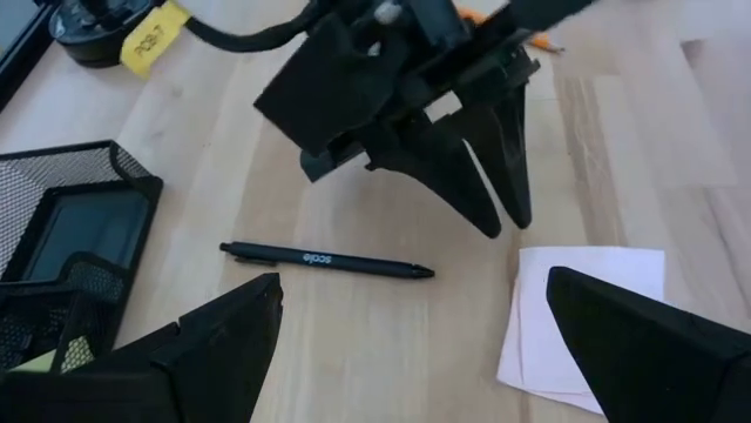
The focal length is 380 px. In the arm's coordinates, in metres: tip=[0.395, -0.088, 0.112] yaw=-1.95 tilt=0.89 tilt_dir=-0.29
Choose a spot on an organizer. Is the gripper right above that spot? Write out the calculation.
Organizer: at (79, 192)
Going straight down, the gripper lands at: (423, 358)
Offset right in the picture ≈ -0.273 m
Offset up in the picture ≈ 0.136 m
Picture right, in the arm's axes = (cos(yaw), sin(yaw)) = (cos(-1.95), sin(-1.95)) = (-0.370, -0.929)
Picture up, in the arm's axes = (-sin(yaw), cos(yaw)) = (0.929, -0.370)
Move = offset right × picture right + offset up × picture up = -0.273 × (-0.370, -0.929) + 0.136 × (0.929, -0.370) = (0.227, 0.203) m
Target = tip + move = (0.395, -0.088) + (0.227, 0.203) = (0.622, 0.115) m
Distance to move = √(0.227² + 0.203²) = 0.305 m
Lined up (within 0.02 m)? 0.305 ≥ 0.02, so no
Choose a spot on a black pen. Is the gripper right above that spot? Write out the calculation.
Black pen: at (251, 253)
Going straight down, the gripper lands at: (423, 358)
Offset right in the picture ≈ -0.109 m
Offset up in the picture ≈ 0.069 m
Picture right, in the arm's axes = (cos(yaw), sin(yaw)) = (cos(-1.95), sin(-1.95)) = (-0.370, -0.929)
Picture up, in the arm's axes = (-sin(yaw), cos(yaw)) = (0.929, -0.370)
Move = offset right × picture right + offset up × picture up = -0.109 × (-0.370, -0.929) + 0.069 × (0.929, -0.370) = (0.104, 0.076) m
Target = tip + move = (0.395, -0.088) + (0.104, 0.076) = (0.499, -0.012) m
Distance to move = √(0.104² + 0.076²) = 0.129 m
Lined up (within 0.02 m)? 0.129 ≥ 0.02, so no
